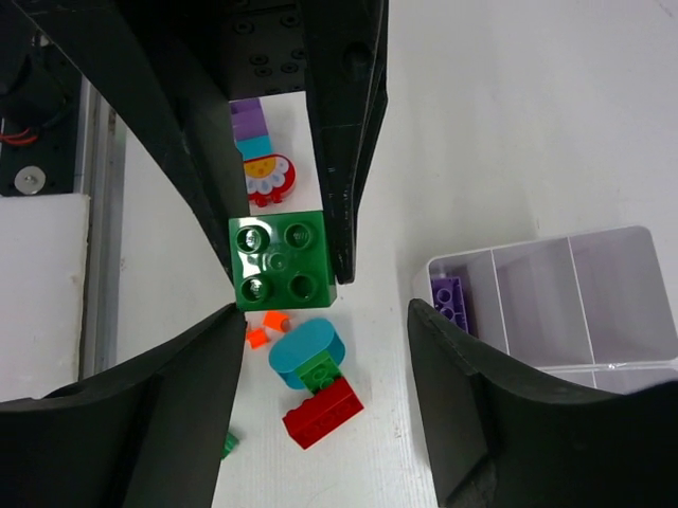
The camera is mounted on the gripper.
[request] From the camera, which is not to the right of the other, the purple lego near (448, 295) or the lime green brick near (319, 373)?
A. the purple lego
B. the lime green brick
[reply] B.
[request] Which way does the purple lego near (448, 295) slide in the picture if it's pulled away from the lime green brick near (319, 373), right or left?
A. right
B. left
[reply] A.
